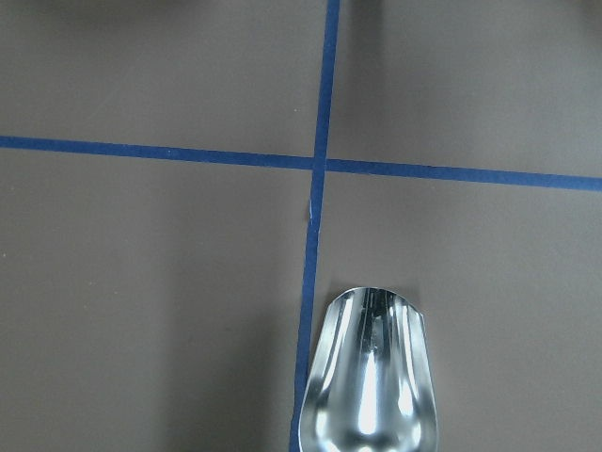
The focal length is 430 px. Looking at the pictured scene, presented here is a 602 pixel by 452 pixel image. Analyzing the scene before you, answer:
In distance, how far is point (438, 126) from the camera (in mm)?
340

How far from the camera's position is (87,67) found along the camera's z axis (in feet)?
1.183

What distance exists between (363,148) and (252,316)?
161mm

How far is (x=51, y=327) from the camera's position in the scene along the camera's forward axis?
14.31 inches

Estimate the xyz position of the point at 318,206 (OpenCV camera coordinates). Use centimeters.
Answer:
(1.3, -1.4, 34.7)

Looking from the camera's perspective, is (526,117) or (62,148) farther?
(62,148)

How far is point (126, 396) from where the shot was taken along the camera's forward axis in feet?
1.178

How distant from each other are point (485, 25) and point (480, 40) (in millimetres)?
12

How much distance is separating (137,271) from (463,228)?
26.4 cm

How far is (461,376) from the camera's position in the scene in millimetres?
339

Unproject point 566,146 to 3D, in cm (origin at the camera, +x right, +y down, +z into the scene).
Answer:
(20.3, -6.0, 33.2)

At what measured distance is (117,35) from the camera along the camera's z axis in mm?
359

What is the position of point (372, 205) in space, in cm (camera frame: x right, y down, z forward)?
(5.6, -1.5, 34.4)

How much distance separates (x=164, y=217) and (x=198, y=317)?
86mm

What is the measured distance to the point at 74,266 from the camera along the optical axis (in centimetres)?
36.2

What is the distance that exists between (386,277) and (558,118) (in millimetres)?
179

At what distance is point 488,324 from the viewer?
33.7 centimetres

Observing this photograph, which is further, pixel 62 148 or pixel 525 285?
pixel 62 148

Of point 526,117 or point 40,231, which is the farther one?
point 40,231

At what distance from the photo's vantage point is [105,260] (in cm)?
36.0

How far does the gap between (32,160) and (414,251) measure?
0.324m
